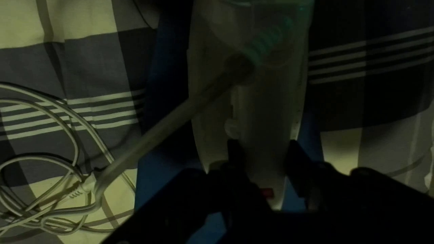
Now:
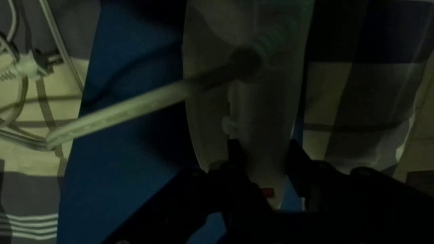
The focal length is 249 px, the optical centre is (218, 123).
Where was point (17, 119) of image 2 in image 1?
[85, 221]
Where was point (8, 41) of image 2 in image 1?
[72, 166]
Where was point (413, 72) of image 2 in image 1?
[423, 120]
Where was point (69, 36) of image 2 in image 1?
[118, 153]
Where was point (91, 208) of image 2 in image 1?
out of view
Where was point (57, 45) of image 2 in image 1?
[109, 162]
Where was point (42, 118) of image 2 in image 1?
[104, 217]
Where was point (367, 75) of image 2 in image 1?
[379, 133]
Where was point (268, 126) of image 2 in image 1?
moved
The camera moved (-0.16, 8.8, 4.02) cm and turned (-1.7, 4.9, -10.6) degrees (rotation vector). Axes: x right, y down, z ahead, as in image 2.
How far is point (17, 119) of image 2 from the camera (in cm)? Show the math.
Same point in image 1: (85, 221)
Lens distortion: small
Corrected for the turn = (85, 221) rotated by (1.7, -4.9, 10.6) degrees = (42, 189)
Disparity in y = 189 - 119 = 70 px
Pixels from centre = 189 - 123 = 66 px
Depth = (focal length * move down - pixels from centre * move ahead) / disparity = (249 * 8.8 - 66 * 4.02) / 70 = (2191.2 - 265.32) / 70 = 1925.88 / 70 = 27.5 cm
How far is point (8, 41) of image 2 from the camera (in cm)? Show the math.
Same point in image 1: (72, 166)
Lens distortion: small
Corrected for the turn = (72, 166) rotated by (1.7, -4.9, 10.6) degrees = (37, 130)
Disparity in y = 130 - 41 = 89 px
Pixels from centre = 130 - 123 = 7 px
Depth = (focal length * move down - pixels from centre * move ahead) / disparity = (249 * 8.8 - 7 * 4.02) / 89 = (2191.2 - 28.14) / 89 = 2163.06 / 89 = 24.3 cm
